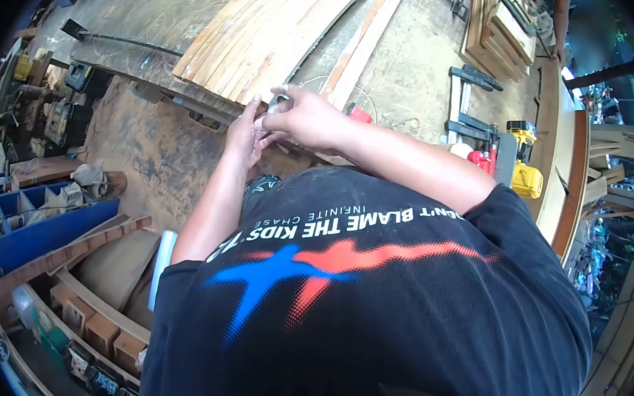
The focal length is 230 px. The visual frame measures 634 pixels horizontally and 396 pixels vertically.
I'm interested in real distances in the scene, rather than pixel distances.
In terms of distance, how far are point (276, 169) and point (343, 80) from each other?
0.990 metres

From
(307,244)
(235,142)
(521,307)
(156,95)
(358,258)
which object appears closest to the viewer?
(521,307)

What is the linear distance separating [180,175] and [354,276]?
1.395 metres

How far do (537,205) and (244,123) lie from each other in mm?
906

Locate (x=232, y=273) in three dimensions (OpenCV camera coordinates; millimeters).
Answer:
(-76, 67, 190)

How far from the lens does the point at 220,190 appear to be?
36.7 cm

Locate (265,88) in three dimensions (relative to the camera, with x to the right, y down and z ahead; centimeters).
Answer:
(-9.9, -21.0, 40.3)

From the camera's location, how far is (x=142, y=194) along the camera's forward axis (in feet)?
4.011

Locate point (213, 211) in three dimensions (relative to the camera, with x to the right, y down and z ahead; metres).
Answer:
(-0.167, 0.021, 0.351)

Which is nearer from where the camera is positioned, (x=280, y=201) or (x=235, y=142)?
(x=280, y=201)

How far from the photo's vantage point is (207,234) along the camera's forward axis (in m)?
0.334

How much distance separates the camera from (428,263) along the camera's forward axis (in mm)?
172

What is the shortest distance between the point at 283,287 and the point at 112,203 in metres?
1.689

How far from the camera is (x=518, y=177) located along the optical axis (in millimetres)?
453

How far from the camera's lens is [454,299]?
5.43 inches

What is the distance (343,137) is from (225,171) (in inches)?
8.50

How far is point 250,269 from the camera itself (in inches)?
7.44

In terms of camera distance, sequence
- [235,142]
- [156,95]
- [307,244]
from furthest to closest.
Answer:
[156,95]
[235,142]
[307,244]

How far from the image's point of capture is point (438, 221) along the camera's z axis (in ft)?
0.714

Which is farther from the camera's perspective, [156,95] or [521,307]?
[156,95]

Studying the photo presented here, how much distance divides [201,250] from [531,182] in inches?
29.89

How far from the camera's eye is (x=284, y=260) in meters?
0.200

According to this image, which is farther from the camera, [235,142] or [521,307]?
[235,142]
